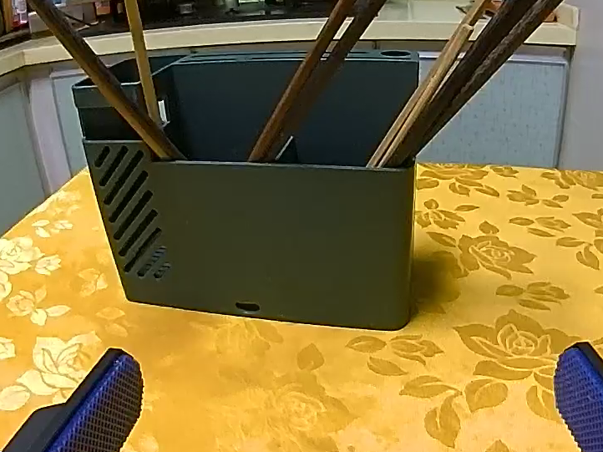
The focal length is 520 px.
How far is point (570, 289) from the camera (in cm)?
35.7
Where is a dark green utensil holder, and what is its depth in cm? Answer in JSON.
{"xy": [308, 237], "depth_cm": 30.3}
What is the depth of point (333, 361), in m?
0.305
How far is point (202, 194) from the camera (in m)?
0.300
